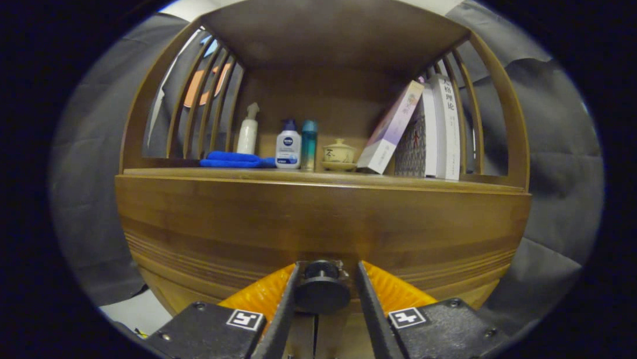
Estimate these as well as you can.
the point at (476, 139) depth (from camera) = 24 centimetres
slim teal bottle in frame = yes
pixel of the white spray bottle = (247, 129)
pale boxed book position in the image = (390, 127)
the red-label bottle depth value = not in this picture
